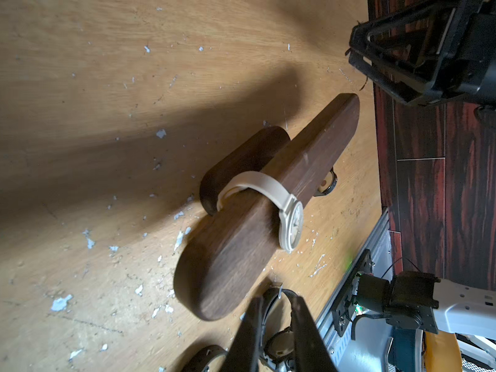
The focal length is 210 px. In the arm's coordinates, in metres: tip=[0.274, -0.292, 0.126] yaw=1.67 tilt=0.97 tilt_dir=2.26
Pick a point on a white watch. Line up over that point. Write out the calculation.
White watch: pixel (252, 180)
Going straight down, the gripper lands at: (229, 286)
Gap right in the picture ≈ 0.020 m
Gap up in the picture ≈ 0.055 m
Picture right, in the arm's axes = (cos(yaw), sin(yaw)) = (cos(1.67), sin(1.67)) = (-0.099, 0.995)
Picture up, in the arm's axes = (-sin(yaw), cos(yaw)) = (-0.995, -0.099)
Move = gap right × picture right + gap up × picture up = 0.020 × (-0.099, 0.995) + 0.055 × (-0.995, -0.099) = (-0.057, 0.014) m
Goal = tip + move = (0.274, -0.292) + (-0.057, 0.014) = (0.217, -0.278) m
Length of the move = √((-0.057)² + 0.014²) = 0.059 m
Lined up before the move (within 0.02 m)? 0.059 ≥ 0.02, so no
